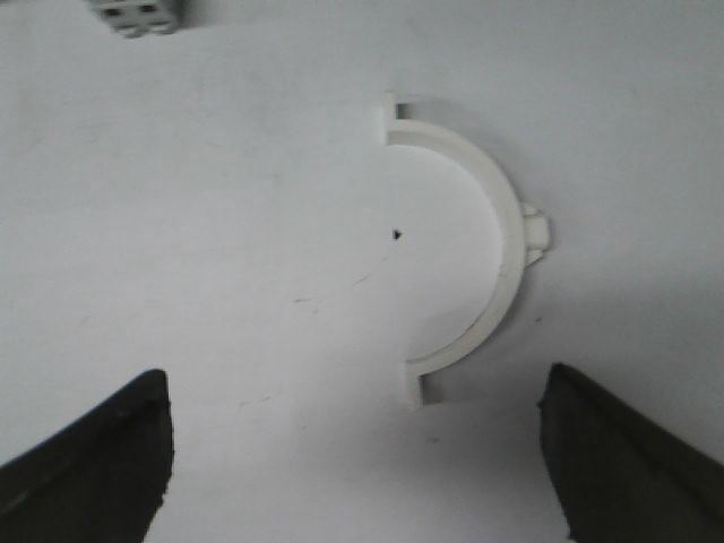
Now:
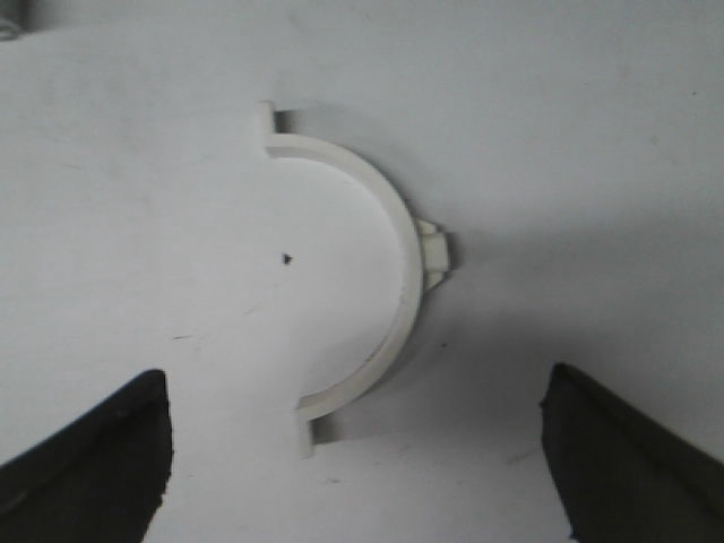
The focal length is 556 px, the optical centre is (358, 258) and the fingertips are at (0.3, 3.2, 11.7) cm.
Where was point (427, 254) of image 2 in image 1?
[529, 231]
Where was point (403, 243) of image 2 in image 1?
[503, 224]
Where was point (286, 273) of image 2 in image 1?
[395, 247]
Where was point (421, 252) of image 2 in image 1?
[524, 230]
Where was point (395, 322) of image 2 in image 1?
[494, 295]
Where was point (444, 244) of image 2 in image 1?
[545, 224]
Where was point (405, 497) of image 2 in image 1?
[500, 459]
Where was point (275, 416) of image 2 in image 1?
[382, 376]
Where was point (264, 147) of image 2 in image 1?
[386, 132]
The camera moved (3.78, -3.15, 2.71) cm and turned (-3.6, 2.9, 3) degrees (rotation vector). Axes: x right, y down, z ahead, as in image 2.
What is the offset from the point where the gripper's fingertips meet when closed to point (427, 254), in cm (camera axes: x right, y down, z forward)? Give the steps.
Same point in image 1: (529, 231)
Lens distortion: small
Without the rotation = (529, 231) rotated by (3.6, -2.9, -3) degrees = (497, 188)
Disparity in x = 497 − 427 = 70 px
Pixels from centre = 497 − 358 = 139 px
Depth = (focal length × move right − pixels from centre × move ahead) ÷ disparity = (556 × 3.78 − 139 × 2.71) ÷ 70 = (2101.68 − 376.69) ÷ 70 = 1724.99 ÷ 70 = 24.6 cm
Right of the camera = (x − centre x) × depth ÷ focal length = (427 − 358) × 24.6 ÷ 556 = 3.1 cm
Down from the camera = (y − centre y) × depth ÷ focal length = (254 − 258) × 24.6 ÷ 556 = -0.2 cm
Offset = (right, down, depth) − fingertips = (3.1, -0.2, 24.6) − (0.3, 3.2, 11.7) = (2.8, -3.4, 12.9) cm
Between the fingers? no
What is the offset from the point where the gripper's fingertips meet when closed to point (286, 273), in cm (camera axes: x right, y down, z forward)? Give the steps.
Same point in image 1: (395, 247)
Lens distortion: small
Without the rotation = (395, 247) rotated by (3.6, -2.9, -3) degrees = (365, 211)
Disparity in x = 365 − 286 = 79 px
Pixels from centre = 365 − 358 = 7 px
Depth = (focal length × move right − pixels from centre × move ahead) ÷ disparity = (556 × 3.78 − 7 × 2.71) ÷ 79 = (2101.68 − 18.97) ÷ 79 = 2082.71 ÷ 79 = 26.4 cm
Right of the camera = (x − centre x) × depth ÷ focal length = (286 − 358) × 26.4 ÷ 556 = -3.4 cm
Down from the camera = (y − centre y) × depth ÷ focal length = (273 − 258) × 26.4 ÷ 556 = 0.7 cm
Offset = (right, down, depth) − fingertips = (-3.4, 0.7, 26.4) − (0.3, 3.2, 11.7) = (-3.7, -2.5, 14.7) cm
Between the fingers? no
